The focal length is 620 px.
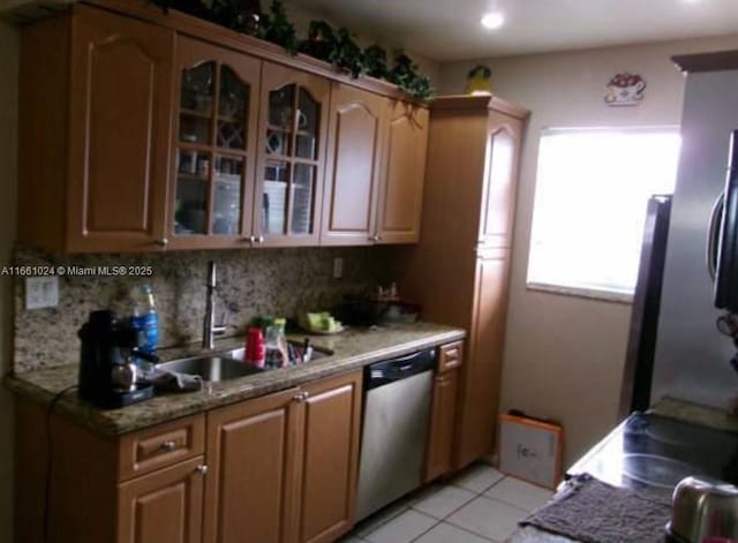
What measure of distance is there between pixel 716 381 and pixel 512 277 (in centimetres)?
177

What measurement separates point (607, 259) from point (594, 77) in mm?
1035

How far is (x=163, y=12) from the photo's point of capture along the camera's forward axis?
214 centimetres

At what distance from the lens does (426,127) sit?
357 cm

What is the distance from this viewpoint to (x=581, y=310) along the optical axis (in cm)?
362

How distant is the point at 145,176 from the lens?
2.19m

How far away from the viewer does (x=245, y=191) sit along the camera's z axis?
256cm

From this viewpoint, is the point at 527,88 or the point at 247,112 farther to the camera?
the point at 527,88

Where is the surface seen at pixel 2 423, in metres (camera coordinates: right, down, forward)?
(-1.30, 0.54, 2.21)

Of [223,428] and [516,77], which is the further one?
[516,77]

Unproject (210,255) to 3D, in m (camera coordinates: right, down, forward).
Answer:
(-0.72, -0.07, 2.84)

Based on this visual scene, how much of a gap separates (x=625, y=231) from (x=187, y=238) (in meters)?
2.43

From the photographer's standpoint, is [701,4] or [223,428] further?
[701,4]

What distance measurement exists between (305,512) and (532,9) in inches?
97.1

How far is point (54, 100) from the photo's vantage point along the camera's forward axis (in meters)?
2.01

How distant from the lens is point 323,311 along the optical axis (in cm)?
347

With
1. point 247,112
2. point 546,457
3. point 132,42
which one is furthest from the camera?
point 546,457

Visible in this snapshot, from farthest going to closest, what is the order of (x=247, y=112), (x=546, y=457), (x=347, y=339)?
(x=546, y=457)
(x=347, y=339)
(x=247, y=112)

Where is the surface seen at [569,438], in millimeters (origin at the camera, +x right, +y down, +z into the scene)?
(1194, 998, 3719)

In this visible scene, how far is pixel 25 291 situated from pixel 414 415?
1.89m

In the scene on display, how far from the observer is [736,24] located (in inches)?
116

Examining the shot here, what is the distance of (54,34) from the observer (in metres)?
1.98

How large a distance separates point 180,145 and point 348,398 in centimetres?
128
